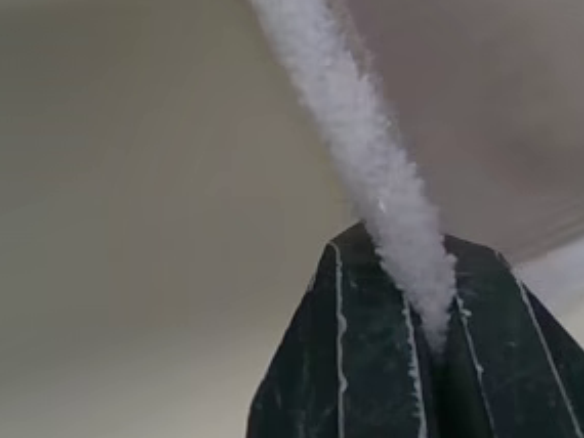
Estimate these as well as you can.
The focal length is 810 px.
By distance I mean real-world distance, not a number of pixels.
The point at 357,113 and the point at 279,393 are 1.2 in apart.
The point at 332,111 sits 3.3 in from the camera.
Going straight from the point at 468,393 to the point at 328,252 covers 0.8 in.
In this image, the depth of the point at 382,129 is roughly 3.3 in.
